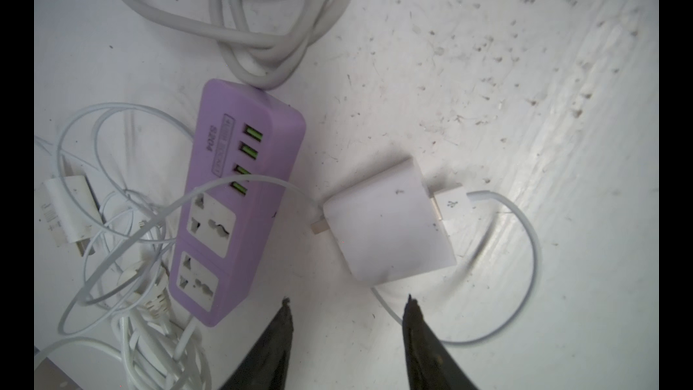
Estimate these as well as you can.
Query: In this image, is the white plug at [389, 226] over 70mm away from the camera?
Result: yes
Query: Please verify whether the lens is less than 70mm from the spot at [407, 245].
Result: no
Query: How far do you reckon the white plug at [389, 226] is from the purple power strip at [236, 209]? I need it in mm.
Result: around 89mm
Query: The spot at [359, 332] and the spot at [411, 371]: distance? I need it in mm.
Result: around 82mm
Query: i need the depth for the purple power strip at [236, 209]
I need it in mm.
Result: around 130mm
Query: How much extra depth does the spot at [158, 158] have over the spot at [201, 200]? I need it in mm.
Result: around 48mm
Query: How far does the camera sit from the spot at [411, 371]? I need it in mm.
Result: around 85mm
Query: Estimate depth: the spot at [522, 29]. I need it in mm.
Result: around 94mm
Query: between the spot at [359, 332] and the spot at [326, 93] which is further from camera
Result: the spot at [359, 332]
